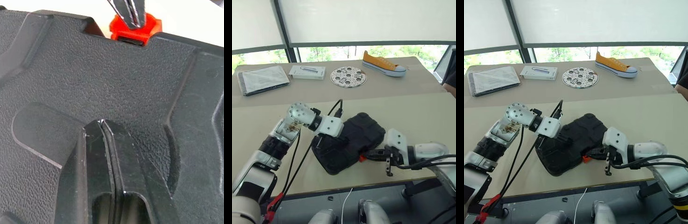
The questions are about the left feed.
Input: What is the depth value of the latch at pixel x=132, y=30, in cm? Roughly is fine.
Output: 13 cm
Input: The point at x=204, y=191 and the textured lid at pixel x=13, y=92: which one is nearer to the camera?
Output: The point at x=204, y=191
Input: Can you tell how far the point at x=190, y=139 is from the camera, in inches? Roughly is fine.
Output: 4 in
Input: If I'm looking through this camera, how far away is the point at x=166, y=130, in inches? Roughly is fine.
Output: 4 in
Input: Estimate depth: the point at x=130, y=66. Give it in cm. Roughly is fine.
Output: 12 cm
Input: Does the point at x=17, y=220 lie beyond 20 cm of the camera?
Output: No
